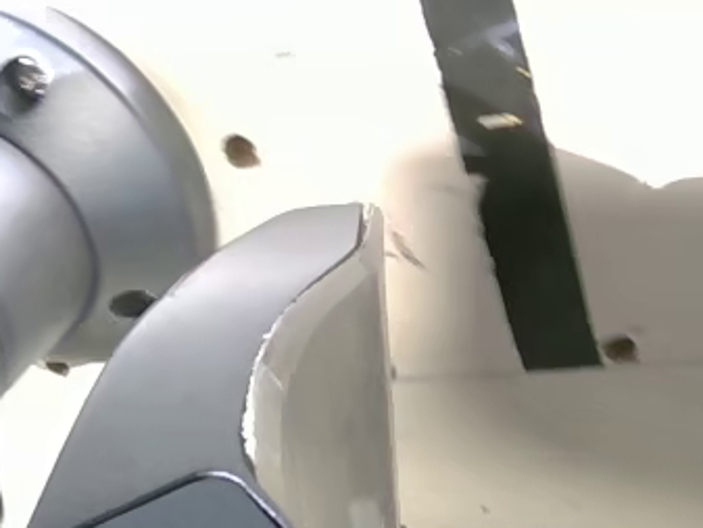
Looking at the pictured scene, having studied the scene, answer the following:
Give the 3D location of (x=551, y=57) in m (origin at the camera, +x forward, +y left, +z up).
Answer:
(0.165, -0.041, 0.042)

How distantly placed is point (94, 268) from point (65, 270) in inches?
0.44

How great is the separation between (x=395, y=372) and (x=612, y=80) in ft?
0.325

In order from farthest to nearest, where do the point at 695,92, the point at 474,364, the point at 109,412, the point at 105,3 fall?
1. the point at 474,364
2. the point at 105,3
3. the point at 695,92
4. the point at 109,412

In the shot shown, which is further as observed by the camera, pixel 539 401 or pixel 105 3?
pixel 539 401

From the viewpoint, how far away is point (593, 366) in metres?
0.203

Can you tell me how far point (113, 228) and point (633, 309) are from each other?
127 millimetres

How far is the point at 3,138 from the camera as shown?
190mm

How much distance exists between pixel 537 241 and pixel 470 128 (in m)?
0.031

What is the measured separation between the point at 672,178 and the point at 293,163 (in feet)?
0.283

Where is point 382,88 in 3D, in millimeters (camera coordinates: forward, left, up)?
(180, -7, 38)

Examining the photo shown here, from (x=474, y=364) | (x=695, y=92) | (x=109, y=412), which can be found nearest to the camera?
(x=109, y=412)

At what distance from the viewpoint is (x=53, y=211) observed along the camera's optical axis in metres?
0.190

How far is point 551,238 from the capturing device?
0.187 metres

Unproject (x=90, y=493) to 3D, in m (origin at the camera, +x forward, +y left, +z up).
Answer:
(0.075, 0.024, -0.021)

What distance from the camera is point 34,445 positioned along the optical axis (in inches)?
11.66

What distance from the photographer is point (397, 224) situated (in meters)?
0.198

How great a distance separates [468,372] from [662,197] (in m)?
0.071

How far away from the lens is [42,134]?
19.1 centimetres

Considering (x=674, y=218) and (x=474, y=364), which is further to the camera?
(x=474, y=364)

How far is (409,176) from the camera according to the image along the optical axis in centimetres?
19.0

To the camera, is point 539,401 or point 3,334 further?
point 539,401

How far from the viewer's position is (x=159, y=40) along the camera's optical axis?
0.190 m
